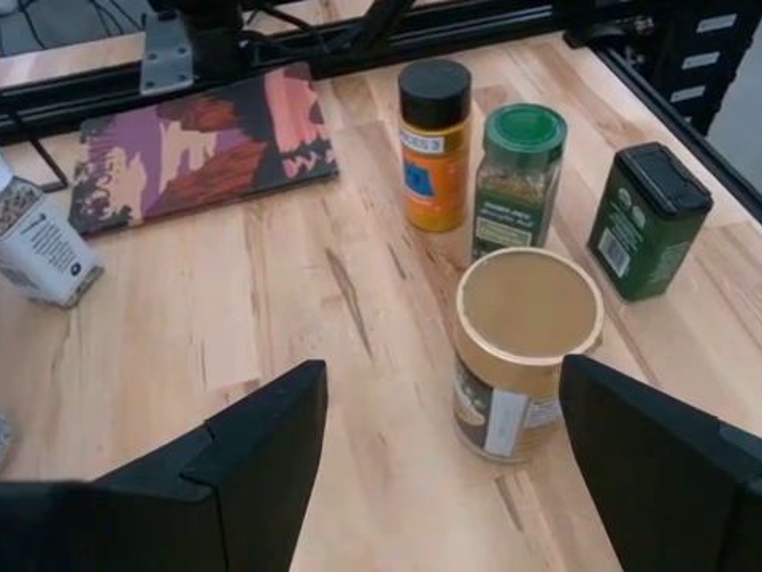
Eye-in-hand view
(1) width of the black lid near (434, 78) in millimeters? Reply in plain English.
Solution: The true width of the black lid near (434, 78) is 40 mm.
(2) At what distance from the camera does the tan-lidded jar near (529, 296) appear in millimeters? Reply in plain English.
Solution: In this image, the depth of the tan-lidded jar near (529, 296) is roughly 213 mm.
